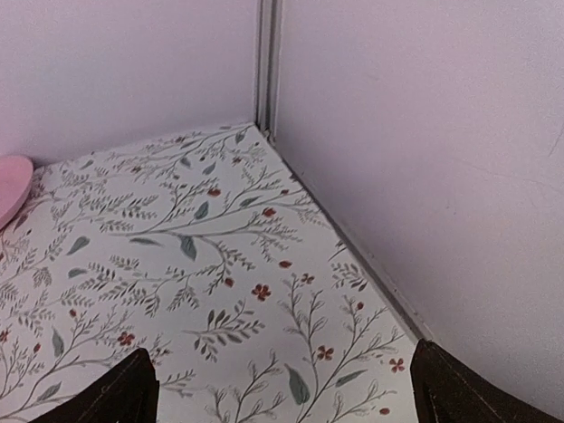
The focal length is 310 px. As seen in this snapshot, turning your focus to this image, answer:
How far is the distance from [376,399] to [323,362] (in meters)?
0.052

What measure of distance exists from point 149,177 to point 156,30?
0.219m

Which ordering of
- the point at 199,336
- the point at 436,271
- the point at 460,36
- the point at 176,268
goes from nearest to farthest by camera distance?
the point at 460,36 < the point at 199,336 < the point at 436,271 < the point at 176,268

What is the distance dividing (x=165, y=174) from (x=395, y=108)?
293 millimetres

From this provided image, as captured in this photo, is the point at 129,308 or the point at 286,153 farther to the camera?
the point at 286,153

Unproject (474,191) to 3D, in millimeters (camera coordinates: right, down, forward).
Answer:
(149, -15, 206)

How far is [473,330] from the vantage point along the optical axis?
0.722 ft

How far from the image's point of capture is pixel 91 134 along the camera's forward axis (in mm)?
422

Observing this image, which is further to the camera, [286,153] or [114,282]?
[286,153]

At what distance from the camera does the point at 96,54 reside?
35.0 cm

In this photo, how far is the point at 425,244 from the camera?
0.269 metres

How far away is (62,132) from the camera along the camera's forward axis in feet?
1.288

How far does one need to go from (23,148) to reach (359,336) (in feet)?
1.780

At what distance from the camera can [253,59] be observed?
464 mm

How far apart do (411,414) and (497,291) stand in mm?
117

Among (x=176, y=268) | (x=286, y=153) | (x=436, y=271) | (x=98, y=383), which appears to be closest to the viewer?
(x=98, y=383)

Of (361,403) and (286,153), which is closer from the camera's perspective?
(361,403)

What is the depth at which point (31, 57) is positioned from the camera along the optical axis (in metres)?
0.299

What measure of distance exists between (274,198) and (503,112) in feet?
0.861

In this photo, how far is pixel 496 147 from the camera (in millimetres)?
178

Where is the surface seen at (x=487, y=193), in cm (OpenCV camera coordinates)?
(15.3, -1.3, 19.5)

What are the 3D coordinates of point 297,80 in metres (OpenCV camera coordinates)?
(0.023, -0.193, 0.426)

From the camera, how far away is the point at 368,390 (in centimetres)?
20.6
